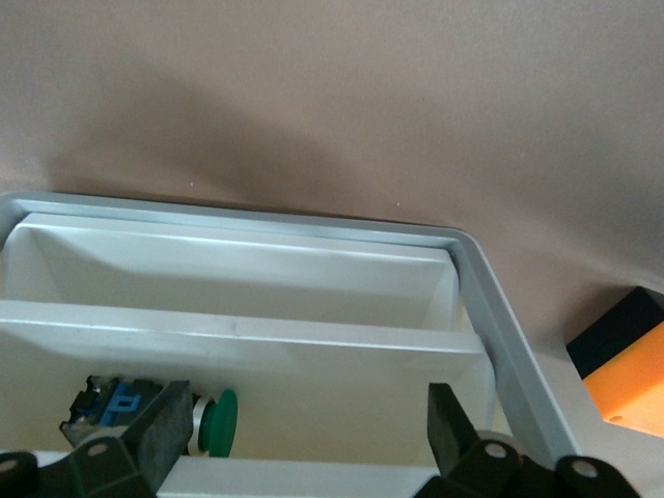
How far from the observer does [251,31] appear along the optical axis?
0.19 m

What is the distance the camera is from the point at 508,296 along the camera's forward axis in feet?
0.98

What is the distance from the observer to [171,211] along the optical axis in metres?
0.23

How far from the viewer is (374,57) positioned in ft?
0.64

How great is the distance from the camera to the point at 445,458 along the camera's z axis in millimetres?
126

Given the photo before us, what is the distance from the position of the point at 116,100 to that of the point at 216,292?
124mm

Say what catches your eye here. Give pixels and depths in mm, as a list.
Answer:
- green cap [214,419]: 201 mm

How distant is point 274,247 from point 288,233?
0.48 inches

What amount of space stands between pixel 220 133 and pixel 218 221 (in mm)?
50

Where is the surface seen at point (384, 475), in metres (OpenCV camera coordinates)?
(0.018, 0.079, 0.142)

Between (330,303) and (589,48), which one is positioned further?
(330,303)

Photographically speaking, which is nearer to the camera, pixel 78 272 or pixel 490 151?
pixel 490 151

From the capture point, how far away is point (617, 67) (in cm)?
19.7

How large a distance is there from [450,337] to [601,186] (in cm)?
13.7

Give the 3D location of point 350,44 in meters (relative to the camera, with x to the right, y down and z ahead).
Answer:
(0.007, -0.101, 0.192)

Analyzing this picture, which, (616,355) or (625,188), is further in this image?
(616,355)

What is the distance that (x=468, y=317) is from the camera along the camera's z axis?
22.1 centimetres

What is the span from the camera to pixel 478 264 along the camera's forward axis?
9.27 inches
